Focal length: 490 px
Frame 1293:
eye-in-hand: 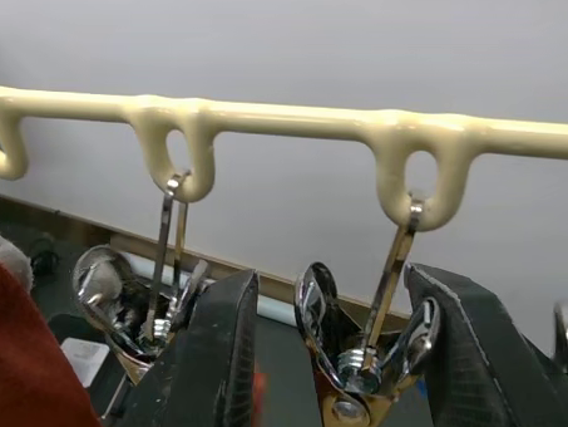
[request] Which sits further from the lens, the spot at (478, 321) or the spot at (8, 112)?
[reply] spot at (8, 112)
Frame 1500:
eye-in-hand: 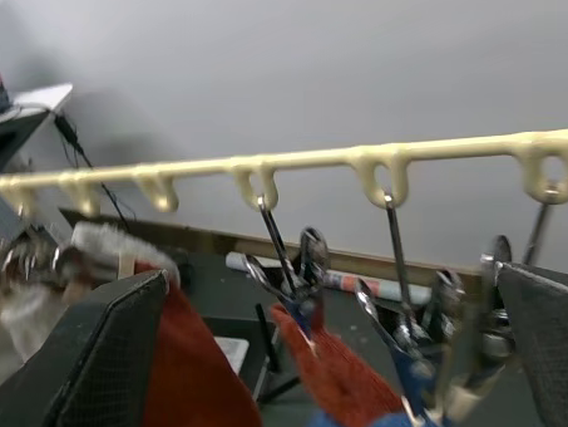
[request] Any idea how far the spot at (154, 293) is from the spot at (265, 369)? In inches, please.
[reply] 36.8
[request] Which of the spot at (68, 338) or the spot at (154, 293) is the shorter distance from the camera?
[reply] spot at (68, 338)
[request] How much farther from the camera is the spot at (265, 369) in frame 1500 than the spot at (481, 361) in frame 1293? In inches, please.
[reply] 36.0
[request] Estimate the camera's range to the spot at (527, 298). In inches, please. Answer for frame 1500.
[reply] 3.6
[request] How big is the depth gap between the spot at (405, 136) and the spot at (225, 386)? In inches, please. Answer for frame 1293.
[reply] 1.3
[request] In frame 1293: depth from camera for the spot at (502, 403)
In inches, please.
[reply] 2.4
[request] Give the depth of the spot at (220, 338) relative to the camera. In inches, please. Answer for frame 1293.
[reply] 2.9
